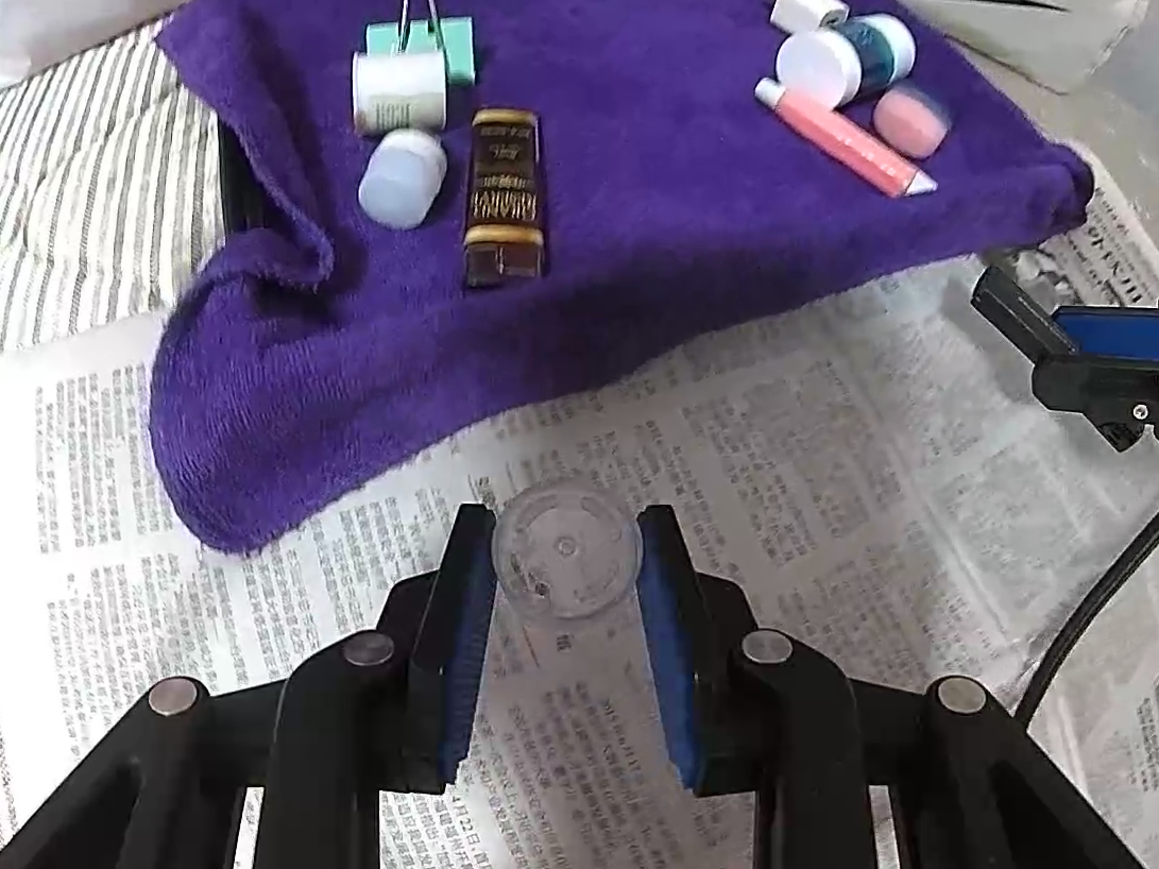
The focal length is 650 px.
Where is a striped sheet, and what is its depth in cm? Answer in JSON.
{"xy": [22, 217], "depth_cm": 18.8}
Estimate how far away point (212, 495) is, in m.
0.13
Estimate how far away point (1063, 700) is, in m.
0.13
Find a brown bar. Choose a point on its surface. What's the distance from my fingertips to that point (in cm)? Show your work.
Where the fingertips would meet: pixel (562, 528), depth ≈ 13.1 cm
Brown bar: pixel (506, 196), depth ≈ 19.2 cm
Forward = object depth − fingertip depth = 19.2 − 13.1 = 6.1 cm
Right of the fingertips ≈ -1.7 cm
Down from the fingertips ≈ -8.4 cm
Distance = √(forward² + right² + down²) = √(6.1² + (-1.7)² + (-8.4)²) = 10.5 cm
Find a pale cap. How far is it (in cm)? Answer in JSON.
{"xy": [402, 176], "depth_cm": 18.0}
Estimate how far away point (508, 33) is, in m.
0.26
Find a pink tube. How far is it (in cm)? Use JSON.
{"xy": [851, 148], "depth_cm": 23.3}
